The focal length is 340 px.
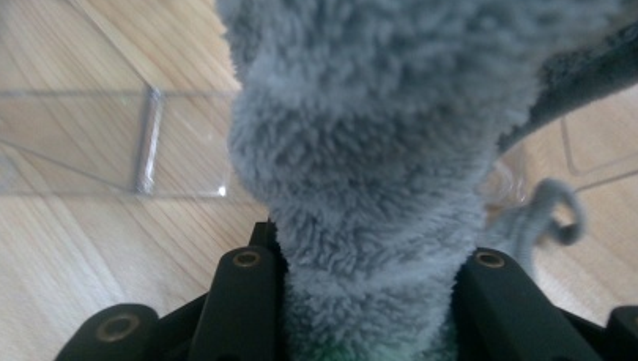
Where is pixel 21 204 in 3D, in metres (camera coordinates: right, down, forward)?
(-0.122, 0.010, 0.138)

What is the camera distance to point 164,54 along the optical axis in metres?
0.15

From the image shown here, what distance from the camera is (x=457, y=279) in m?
0.07

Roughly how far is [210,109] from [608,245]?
6.65 inches

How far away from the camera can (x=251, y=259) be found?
0.08 m

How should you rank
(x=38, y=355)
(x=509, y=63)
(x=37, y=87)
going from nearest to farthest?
(x=509, y=63)
(x=38, y=355)
(x=37, y=87)

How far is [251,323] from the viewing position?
2.20 inches

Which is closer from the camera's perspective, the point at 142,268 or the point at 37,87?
the point at 142,268

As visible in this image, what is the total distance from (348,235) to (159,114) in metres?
0.12

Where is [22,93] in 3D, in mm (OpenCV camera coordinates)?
(-132, -39, 151)

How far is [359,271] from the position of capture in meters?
0.06

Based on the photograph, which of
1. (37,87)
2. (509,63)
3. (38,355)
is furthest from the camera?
(37,87)

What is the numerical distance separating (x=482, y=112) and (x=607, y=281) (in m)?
0.13

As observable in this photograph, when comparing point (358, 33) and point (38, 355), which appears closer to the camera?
point (358, 33)

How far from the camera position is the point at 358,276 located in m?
0.06

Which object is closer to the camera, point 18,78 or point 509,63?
point 509,63

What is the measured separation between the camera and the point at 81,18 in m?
0.16

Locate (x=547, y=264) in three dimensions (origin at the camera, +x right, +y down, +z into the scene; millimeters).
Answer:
(87, 32, 130)

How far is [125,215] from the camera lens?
0.449 feet

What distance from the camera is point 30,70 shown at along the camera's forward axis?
15.4cm

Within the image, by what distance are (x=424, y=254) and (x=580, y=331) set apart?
35 mm

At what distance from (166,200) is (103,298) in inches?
1.70

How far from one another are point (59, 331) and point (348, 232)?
5.14 inches
